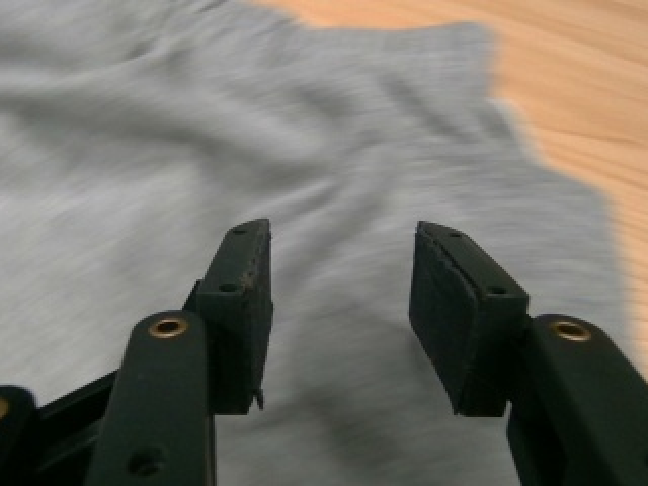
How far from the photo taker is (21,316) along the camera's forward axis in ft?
0.437

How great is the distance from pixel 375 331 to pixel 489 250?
5.0 centimetres

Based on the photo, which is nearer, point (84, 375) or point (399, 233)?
point (84, 375)

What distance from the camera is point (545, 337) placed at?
0.226 feet

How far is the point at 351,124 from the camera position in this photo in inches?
7.15

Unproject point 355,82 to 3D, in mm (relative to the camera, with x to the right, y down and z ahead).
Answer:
(14, -71, 196)

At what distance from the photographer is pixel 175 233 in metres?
0.150

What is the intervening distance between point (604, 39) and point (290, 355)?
21.7cm

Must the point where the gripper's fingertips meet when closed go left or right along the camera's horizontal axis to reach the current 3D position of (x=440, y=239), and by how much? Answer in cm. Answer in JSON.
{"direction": "right", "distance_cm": 2.0}

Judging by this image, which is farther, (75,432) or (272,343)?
(272,343)

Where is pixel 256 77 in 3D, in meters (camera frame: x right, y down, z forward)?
(-0.030, -0.074, 0.195)

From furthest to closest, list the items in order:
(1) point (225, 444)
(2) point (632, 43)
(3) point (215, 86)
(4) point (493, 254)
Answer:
(2) point (632, 43), (3) point (215, 86), (4) point (493, 254), (1) point (225, 444)

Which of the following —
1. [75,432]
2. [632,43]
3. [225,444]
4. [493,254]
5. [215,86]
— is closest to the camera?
[75,432]

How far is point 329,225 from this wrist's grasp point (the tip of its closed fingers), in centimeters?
4.4

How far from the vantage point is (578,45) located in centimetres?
21.6

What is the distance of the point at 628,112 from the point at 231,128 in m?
0.169

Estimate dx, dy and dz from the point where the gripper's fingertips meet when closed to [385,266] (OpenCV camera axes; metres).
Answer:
(0.016, 0.001, 0.035)

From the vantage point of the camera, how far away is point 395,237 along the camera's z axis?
0.154 m

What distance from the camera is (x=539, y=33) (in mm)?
220

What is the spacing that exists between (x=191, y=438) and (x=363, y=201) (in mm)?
122

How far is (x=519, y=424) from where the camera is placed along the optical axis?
0.071 m

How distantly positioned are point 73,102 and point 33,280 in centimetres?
8.5

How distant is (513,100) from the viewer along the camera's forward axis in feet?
0.634

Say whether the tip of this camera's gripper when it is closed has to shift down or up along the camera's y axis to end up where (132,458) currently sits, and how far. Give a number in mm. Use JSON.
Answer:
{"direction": "down", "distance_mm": 17}

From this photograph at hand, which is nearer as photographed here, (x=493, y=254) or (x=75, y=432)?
(x=75, y=432)

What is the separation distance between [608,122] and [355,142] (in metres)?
0.108

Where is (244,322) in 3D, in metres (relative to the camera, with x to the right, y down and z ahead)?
(-0.013, 0.013, 0.073)
